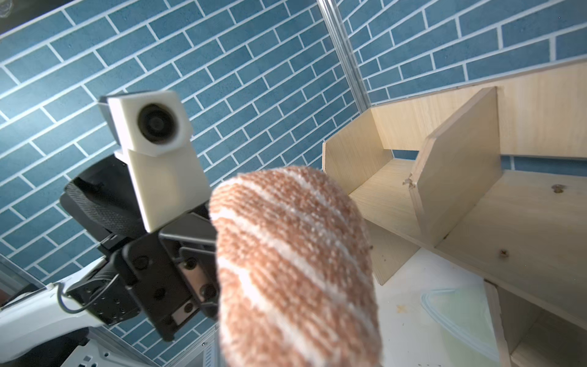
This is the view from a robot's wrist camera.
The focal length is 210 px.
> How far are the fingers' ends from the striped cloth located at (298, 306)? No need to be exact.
4 cm
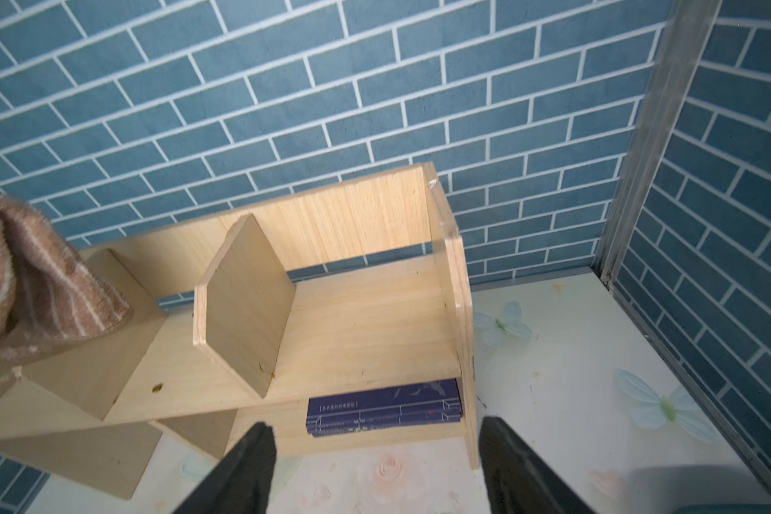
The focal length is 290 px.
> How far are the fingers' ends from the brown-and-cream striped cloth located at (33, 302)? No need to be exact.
29 cm
